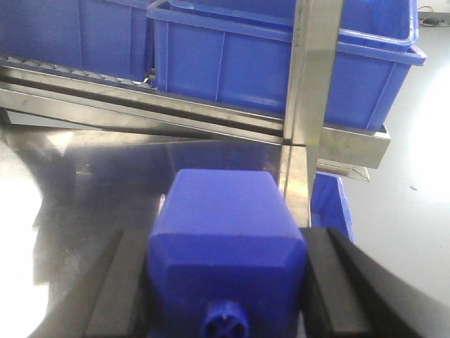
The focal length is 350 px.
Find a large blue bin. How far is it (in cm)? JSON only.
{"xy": [103, 36], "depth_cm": 68.9}
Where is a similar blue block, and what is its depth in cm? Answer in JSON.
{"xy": [227, 248], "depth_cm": 9.1}
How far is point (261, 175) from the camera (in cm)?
14.0
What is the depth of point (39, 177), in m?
0.533
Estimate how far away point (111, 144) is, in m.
0.618
